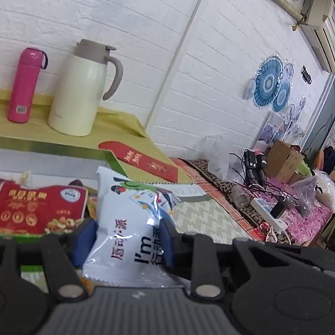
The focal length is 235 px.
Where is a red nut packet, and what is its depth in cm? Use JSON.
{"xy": [36, 209], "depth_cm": 26.9}
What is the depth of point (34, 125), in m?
0.582
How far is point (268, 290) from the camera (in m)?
0.055
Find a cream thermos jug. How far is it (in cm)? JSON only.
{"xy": [83, 89], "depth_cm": 56.6}
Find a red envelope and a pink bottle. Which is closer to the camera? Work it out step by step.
Red envelope: at (140, 161), depth ≈ 62.0 cm
Pink bottle: at (27, 83), depth ≈ 51.6 cm
Depths: 51.6 < 62.0
Closer: pink bottle
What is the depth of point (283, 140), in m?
1.574
